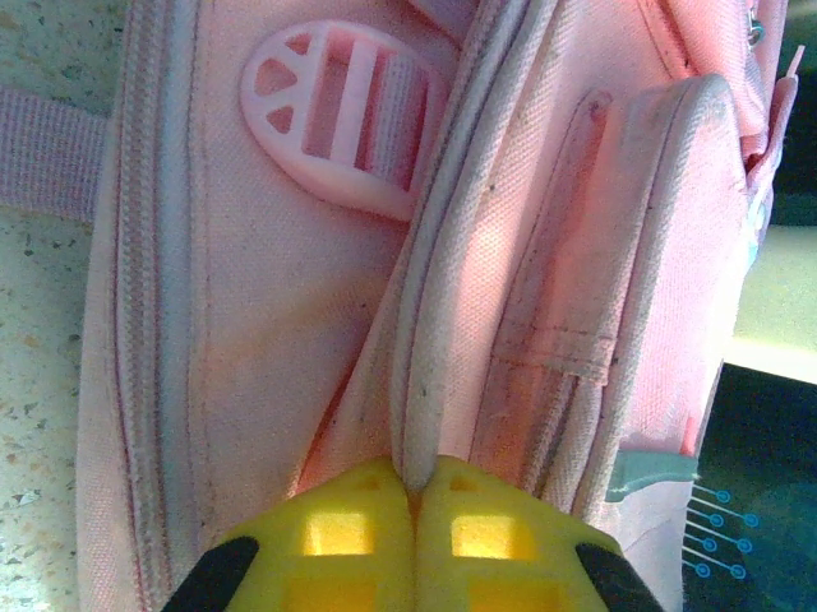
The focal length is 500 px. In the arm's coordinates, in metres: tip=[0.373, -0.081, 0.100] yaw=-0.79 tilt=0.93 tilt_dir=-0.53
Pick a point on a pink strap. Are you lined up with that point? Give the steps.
Pink strap: pixel (49, 139)
Going straight down, the gripper lands at: (288, 426)
Error right in the picture ≈ -0.022 m
Error up in the picture ≈ 0.066 m
Picture right, in the arm's axes = (cos(yaw), sin(yaw)) = (cos(-0.79), sin(-0.79)) = (0.704, -0.710)
Picture up, in the arm's axes = (-sin(yaw), cos(yaw)) = (0.710, 0.704)
Move = error right × picture right + error up × picture up = -0.022 × (0.704, -0.710) + 0.066 × (0.710, 0.704) = (0.031, 0.062) m
Target = tip + move = (0.373, -0.081) + (0.031, 0.062) = (0.404, -0.019) m
Distance to move = √(0.031² + 0.062²) = 0.069 m
Lined up (within 0.02 m)? 0.069 ≥ 0.02, so no
